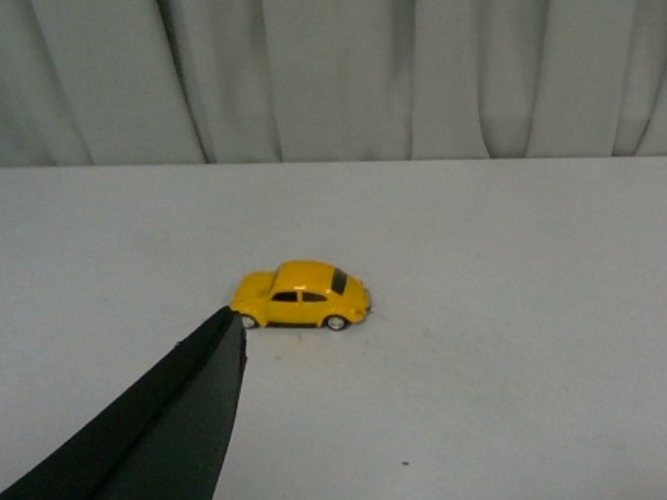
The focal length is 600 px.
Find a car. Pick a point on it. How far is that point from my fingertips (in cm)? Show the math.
Where the fingertips would meet: at (458, 312), depth: about 10.0 cm
Car: at (309, 291), depth: about 41.2 cm
Ahead = object depth - fingertip depth = 41.2 - 10.0 = 31.2 cm
Right of the fingertips: about -7.8 cm
Down from the fingertips: about 5.6 cm
Distance = sqrt(ahead^2 + right^2 + down^2) = sqrt(31.2^2 + (-7.8)^2 + 5.6^2) = 32.6 cm
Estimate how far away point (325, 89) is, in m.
0.582
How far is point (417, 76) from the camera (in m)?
0.575
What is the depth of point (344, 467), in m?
0.362
